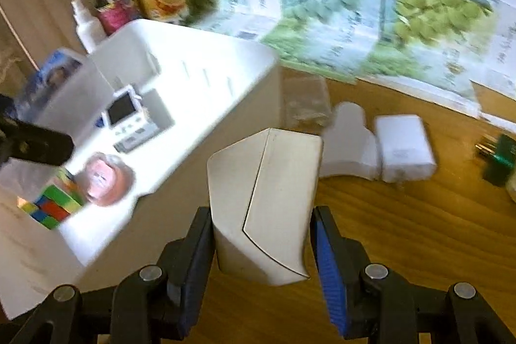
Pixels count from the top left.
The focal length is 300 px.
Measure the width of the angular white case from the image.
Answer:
~37 mm
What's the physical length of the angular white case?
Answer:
~57 mm
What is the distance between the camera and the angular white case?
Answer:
~106 mm
